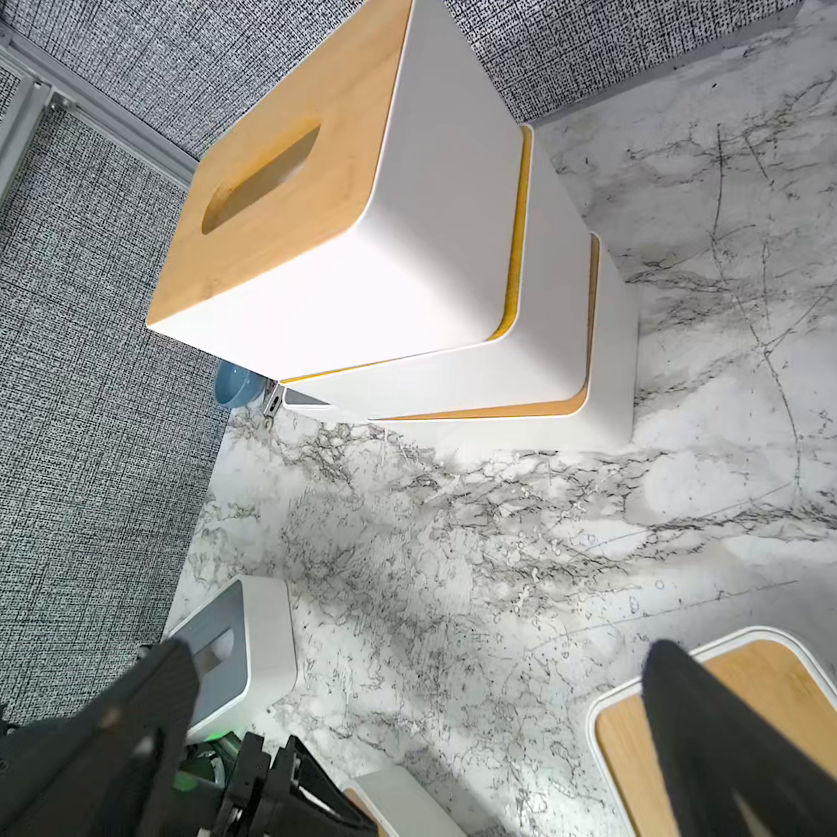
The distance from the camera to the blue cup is 0.80 m.
